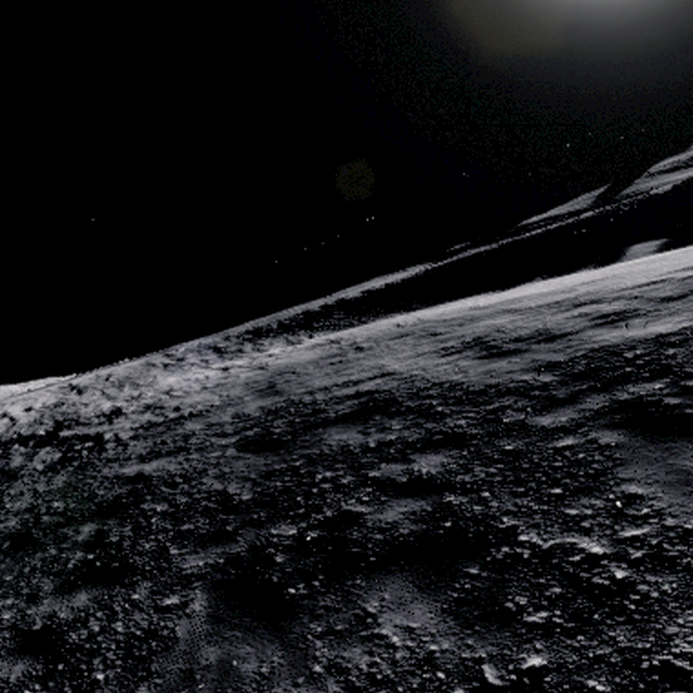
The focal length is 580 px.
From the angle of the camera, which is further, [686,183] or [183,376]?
[686,183]

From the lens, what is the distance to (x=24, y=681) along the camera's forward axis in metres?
5.46

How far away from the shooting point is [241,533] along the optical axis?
6736mm

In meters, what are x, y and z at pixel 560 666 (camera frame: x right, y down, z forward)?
(1.17, 1.75, 3.72)

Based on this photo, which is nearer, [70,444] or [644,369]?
[644,369]

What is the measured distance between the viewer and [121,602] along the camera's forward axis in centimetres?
621

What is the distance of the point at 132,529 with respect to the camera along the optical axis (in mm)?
7988

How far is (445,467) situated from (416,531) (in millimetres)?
1142

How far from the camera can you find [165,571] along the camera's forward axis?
652cm

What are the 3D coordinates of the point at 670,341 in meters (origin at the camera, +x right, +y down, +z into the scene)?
(3.94, -0.12, 7.71)

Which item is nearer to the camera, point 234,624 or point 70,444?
point 234,624

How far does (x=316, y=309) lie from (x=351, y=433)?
20.5 meters

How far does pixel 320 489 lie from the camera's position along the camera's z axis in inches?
280

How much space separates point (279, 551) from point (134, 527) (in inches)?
117

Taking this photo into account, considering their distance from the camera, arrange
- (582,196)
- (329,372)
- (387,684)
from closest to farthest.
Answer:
(387,684) → (329,372) → (582,196)

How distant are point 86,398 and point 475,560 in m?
20.6

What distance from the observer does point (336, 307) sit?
2797 cm

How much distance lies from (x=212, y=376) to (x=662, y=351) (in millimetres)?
14568

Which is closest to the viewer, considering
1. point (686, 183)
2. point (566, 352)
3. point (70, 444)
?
point (566, 352)

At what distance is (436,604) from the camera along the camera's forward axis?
180 inches

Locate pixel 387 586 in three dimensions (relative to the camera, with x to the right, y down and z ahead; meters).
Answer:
(0.28, 1.83, 4.95)

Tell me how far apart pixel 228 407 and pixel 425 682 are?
398 inches

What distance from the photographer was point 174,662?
497 cm
